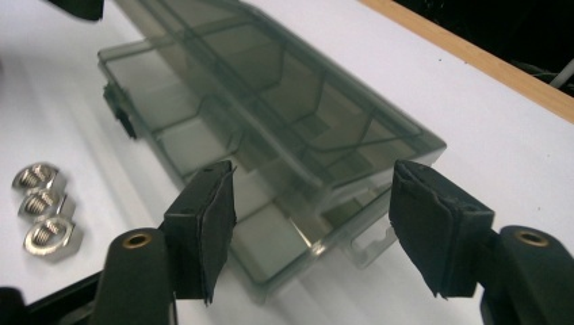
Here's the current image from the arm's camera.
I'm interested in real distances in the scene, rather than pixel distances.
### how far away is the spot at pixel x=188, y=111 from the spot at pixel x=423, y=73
238mm.

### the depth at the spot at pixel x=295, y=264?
122mm.

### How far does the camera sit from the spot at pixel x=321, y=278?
165mm.

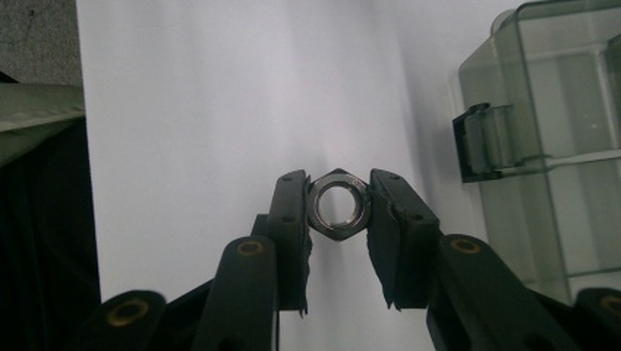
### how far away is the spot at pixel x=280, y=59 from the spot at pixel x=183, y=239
89mm.

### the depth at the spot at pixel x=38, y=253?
225mm.

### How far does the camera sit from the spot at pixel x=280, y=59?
141mm.

